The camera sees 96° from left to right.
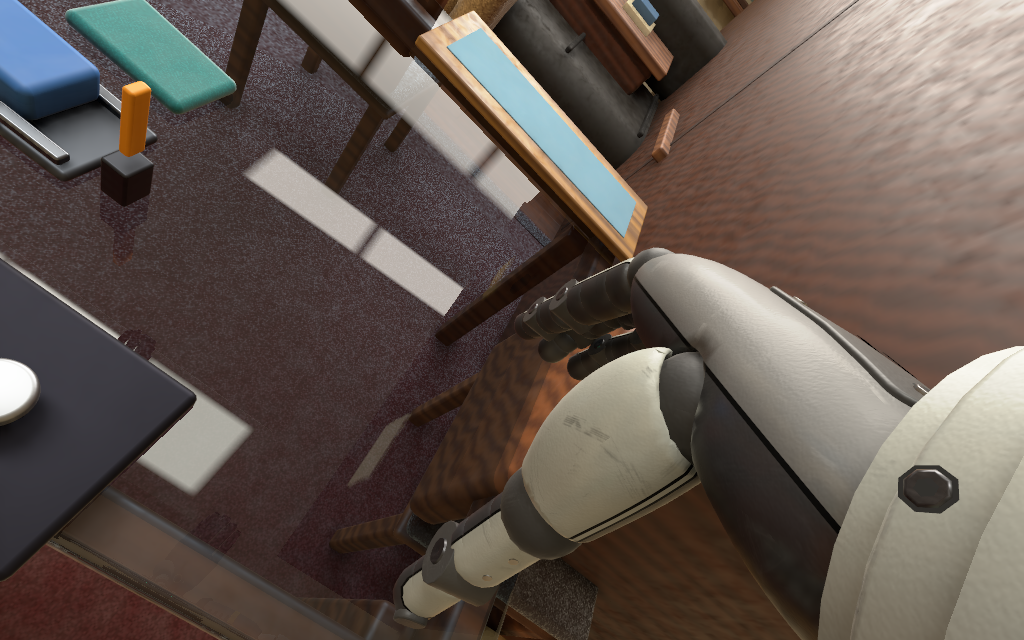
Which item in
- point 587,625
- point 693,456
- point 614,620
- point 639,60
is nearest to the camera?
point 693,456

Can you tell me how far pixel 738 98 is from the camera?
153.3 centimetres

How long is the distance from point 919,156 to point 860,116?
256 millimetres

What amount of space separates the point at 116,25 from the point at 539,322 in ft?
2.003

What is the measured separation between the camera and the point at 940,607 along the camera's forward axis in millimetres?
33

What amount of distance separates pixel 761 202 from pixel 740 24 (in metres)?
1.994

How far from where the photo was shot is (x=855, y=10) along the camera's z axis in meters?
1.290

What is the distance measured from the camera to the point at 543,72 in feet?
6.652

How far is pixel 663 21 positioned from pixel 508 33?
82.9 cm

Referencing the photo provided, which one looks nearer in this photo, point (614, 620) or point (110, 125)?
point (110, 125)

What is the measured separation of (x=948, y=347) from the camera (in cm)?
46.3

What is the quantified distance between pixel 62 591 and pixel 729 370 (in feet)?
3.867

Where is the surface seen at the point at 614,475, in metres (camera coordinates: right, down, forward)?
(0.017, 0.025, 0.076)

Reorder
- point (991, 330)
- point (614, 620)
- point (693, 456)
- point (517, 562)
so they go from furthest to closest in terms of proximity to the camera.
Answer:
point (614, 620)
point (991, 330)
point (517, 562)
point (693, 456)

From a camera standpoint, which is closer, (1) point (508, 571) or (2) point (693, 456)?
(2) point (693, 456)

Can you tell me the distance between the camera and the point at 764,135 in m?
1.165

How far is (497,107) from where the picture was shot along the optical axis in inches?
34.55

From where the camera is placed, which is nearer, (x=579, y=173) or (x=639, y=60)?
(x=579, y=173)

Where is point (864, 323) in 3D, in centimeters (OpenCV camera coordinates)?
(42.2, 0.4, 55.7)

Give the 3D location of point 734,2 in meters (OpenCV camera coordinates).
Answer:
(1.334, -1.904, 2.788)

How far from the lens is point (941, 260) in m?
0.537

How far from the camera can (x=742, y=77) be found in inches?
65.64

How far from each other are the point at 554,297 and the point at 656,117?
97.81 inches
